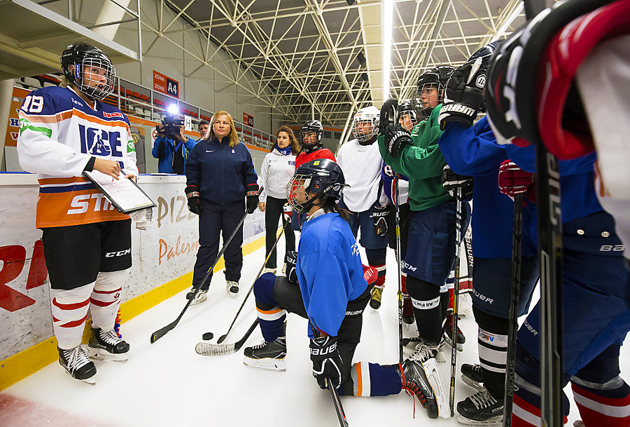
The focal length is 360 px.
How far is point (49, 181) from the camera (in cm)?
174.8
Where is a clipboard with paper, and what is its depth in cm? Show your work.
Pixel: (121, 192)
Edges: (83, 172), (152, 207)
Apparent span = sqrt((152 - 83)^2 + (207 - 172)^2) = 77 px
Real span: about 39.8 cm
Depth = focal length * real span / apparent span = 360 * 39.8 / 77 = 186.1 cm
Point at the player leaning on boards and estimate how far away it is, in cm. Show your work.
Pixel: (79, 205)
Edges: (71, 45), (90, 382)
Apparent span = sqrt((90 - 71)^2 + (382 - 45)^2) = 338 px
Real span: about 167.2 cm
Depth = focal length * real span / apparent span = 360 * 167.2 / 338 = 178.1 cm
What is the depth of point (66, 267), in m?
1.76
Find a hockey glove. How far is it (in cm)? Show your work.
Pixel: (463, 95)
Edges: (443, 130), (479, 58)
Apparent span = sqrt((479 - 443)^2 + (130 - 58)^2) = 80 px
Real span: about 29.4 cm
Depth = focal length * real span / apparent span = 360 * 29.4 / 80 = 132.3 cm
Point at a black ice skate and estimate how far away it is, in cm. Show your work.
Pixel: (418, 385)
Edges: (405, 360), (437, 417)
Apparent span = sqrt((437 - 405)^2 + (417 - 360)^2) = 65 px
Real span: about 29.8 cm
Depth = focal length * real span / apparent span = 360 * 29.8 / 65 = 165.0 cm
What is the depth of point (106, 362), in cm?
197.3
